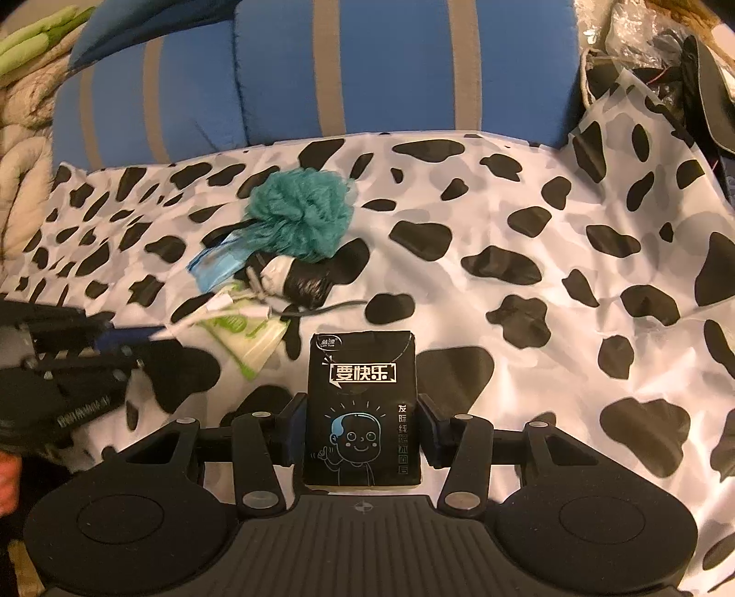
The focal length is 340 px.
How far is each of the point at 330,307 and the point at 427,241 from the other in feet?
0.431

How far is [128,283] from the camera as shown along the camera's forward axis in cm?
40.1

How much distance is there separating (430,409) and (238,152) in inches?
24.69

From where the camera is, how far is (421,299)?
310mm

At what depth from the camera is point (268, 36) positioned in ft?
1.384

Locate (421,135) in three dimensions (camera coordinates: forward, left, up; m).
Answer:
(0.486, -0.092, 0.290)

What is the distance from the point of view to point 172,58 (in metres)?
0.454

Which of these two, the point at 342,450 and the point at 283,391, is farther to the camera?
the point at 283,391

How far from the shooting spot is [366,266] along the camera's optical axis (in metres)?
0.358

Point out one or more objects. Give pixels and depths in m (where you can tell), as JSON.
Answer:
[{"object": "wipe pack", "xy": [243, 332], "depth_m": 0.312}, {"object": "quilted blanket", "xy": [18, 115]}, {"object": "pouf", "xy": [299, 215], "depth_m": 0.322}, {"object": "cow-print cloth", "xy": [528, 229], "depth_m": 0.358}, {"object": "cable", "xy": [225, 305]}, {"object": "black tissue pack", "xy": [362, 408], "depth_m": 0.127}]

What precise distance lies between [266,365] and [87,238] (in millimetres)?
579

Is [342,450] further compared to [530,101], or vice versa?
[530,101]

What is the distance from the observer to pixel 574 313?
28.0 cm

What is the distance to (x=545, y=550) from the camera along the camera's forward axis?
40mm

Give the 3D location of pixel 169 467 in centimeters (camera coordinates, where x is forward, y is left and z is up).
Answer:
(6.2, 4.2, -3.3)

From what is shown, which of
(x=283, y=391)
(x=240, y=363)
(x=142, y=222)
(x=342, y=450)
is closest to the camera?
(x=342, y=450)

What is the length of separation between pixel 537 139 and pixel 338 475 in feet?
1.821

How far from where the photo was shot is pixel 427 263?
1.114 ft
